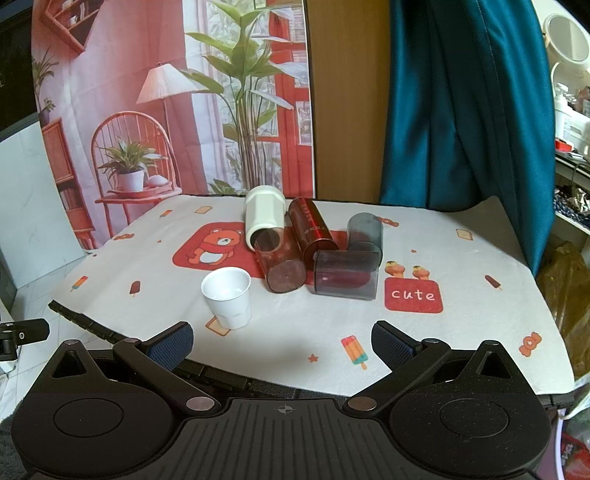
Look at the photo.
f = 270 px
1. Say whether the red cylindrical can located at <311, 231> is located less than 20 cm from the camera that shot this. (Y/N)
N
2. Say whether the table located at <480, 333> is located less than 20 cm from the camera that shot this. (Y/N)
N
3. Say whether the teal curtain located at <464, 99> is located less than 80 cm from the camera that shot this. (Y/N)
Y
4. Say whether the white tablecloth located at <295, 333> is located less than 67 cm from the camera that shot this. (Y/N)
Y
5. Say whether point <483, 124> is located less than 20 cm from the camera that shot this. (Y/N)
N
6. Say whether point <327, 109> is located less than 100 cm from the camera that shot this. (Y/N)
Y
